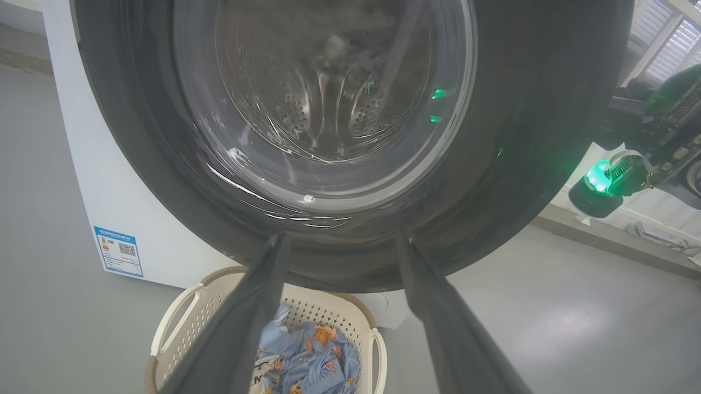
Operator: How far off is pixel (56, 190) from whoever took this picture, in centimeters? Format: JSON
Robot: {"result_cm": 61.5}
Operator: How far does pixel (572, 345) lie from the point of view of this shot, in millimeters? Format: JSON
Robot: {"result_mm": 782}
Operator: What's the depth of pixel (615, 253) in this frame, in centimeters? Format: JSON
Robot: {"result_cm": 148.9}
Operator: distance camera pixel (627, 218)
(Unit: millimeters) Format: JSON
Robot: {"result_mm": 1539}
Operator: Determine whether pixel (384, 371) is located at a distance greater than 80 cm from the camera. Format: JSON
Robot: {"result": false}
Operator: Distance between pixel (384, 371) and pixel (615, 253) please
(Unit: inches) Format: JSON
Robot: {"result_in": 72.6}
